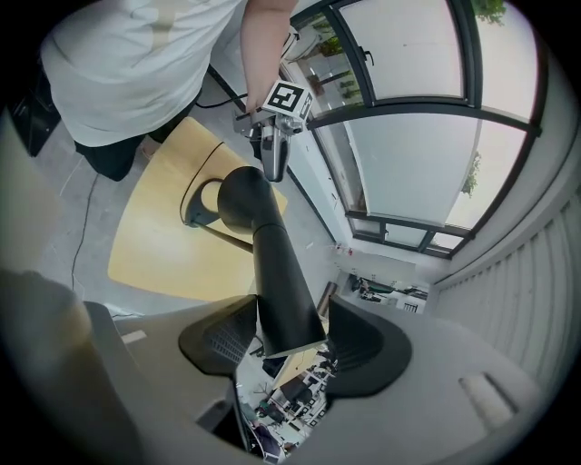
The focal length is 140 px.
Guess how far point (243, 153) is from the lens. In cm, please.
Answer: approximately 126.8 cm
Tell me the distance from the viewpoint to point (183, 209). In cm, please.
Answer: approximately 39.5 cm
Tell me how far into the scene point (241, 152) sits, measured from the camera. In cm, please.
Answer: approximately 125.3 cm
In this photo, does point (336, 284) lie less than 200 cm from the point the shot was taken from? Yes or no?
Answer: no
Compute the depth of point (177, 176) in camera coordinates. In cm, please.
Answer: approximately 35.7 cm
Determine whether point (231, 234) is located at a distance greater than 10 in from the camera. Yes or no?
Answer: yes
